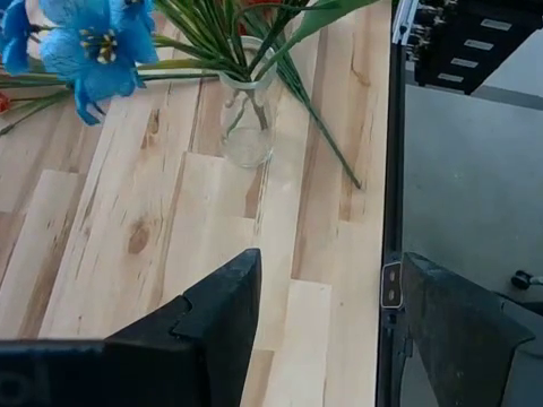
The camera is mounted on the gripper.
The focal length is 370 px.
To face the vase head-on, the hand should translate 5.1 centimetres to the left and 3.8 centimetres up.
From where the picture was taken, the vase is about 29.7 centimetres away.
